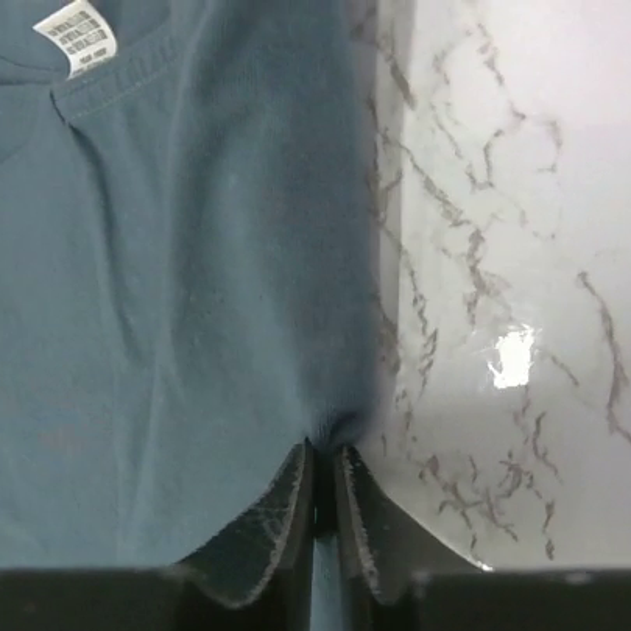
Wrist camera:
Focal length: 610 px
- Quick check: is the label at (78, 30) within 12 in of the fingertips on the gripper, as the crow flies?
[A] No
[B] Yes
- [B] Yes
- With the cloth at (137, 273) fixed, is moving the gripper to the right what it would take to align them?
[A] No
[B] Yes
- [A] No
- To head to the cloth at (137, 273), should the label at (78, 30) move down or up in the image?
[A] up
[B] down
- [B] down
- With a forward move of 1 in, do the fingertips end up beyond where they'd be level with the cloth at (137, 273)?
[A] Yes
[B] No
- [B] No
